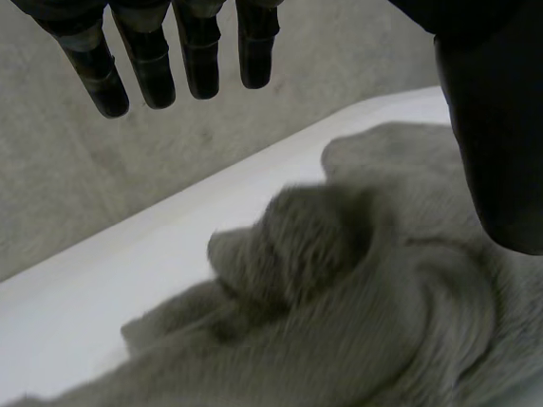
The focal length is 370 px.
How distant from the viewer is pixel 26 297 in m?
0.432

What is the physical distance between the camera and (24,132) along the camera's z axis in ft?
1.785

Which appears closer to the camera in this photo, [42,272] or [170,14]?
[42,272]

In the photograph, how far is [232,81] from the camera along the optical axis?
0.732 meters

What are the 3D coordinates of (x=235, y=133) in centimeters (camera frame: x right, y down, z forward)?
(-7.1, -14.0, 74.7)

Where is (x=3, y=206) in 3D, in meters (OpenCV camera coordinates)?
(-0.389, 0.004, 0.535)

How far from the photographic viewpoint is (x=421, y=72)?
108.0 centimetres

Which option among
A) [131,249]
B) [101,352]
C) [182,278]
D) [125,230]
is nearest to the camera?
[101,352]

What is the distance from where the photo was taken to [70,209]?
586 millimetres

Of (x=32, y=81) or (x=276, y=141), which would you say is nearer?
(x=32, y=81)

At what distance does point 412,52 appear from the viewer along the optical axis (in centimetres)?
104.9

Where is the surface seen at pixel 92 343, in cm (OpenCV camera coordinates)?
(-13.6, 10.7, 27.7)

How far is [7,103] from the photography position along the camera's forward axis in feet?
1.738

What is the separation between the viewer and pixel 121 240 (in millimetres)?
523

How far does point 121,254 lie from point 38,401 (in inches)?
9.66

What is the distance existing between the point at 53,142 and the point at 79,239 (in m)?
0.156

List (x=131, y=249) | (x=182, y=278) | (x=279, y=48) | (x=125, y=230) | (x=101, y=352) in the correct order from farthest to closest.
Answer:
(x=279, y=48) → (x=125, y=230) → (x=131, y=249) → (x=182, y=278) → (x=101, y=352)

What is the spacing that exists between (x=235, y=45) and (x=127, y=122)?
0.265m

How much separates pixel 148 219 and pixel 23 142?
210 millimetres

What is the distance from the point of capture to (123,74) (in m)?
0.617

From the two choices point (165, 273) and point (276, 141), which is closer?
point (165, 273)

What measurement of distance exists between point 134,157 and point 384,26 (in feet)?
2.407

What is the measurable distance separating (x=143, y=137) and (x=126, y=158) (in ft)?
0.159
